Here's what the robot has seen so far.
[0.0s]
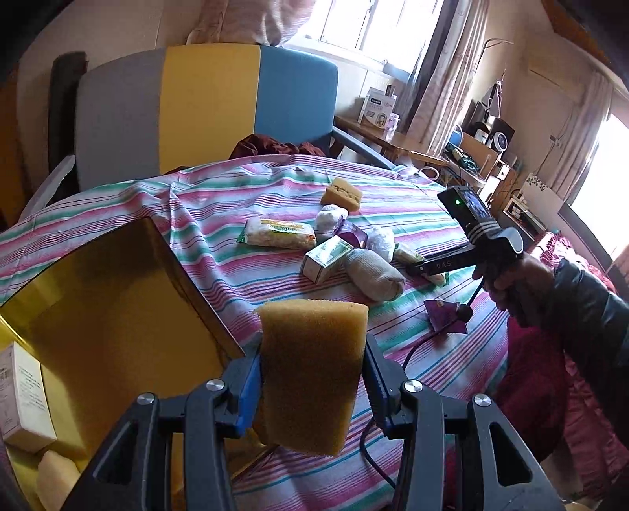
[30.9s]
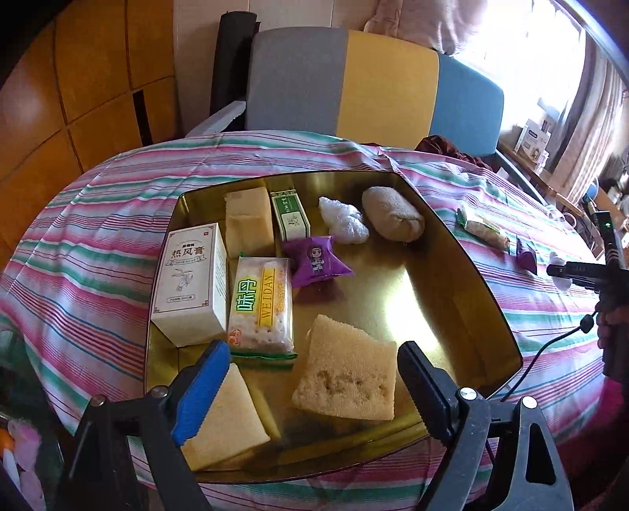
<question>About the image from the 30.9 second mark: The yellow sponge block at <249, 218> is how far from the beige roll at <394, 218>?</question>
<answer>Approximately 150 mm</answer>
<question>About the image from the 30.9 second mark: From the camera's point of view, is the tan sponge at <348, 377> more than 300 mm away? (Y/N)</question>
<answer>N</answer>
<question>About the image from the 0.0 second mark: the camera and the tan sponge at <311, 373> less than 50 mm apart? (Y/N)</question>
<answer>N</answer>
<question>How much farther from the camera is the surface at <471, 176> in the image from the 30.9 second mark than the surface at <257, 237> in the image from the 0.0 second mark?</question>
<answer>114 mm</answer>
